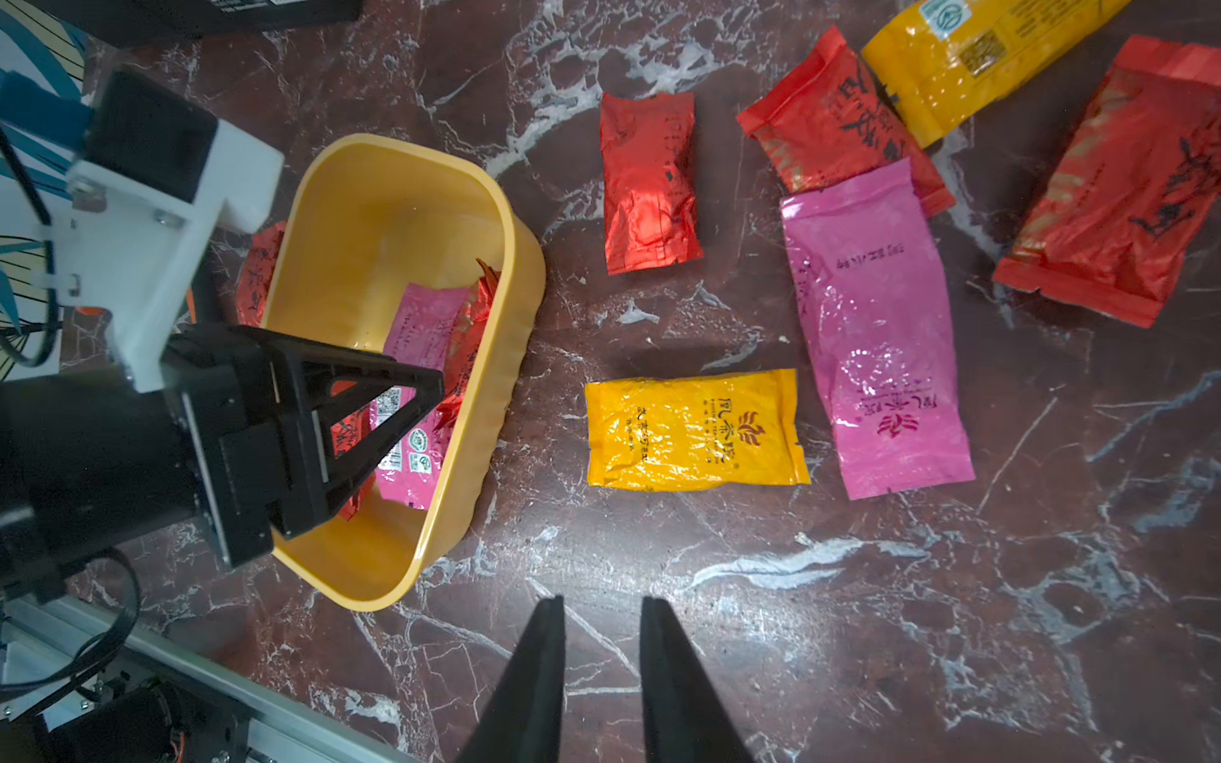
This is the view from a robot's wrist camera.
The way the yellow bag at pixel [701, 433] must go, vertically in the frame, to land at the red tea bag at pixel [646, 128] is up.
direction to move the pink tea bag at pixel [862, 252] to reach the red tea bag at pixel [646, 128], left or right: left
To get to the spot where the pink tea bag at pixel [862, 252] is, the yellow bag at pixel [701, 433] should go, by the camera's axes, 0.066 m to the right, 0.078 m up and 0.025 m back.
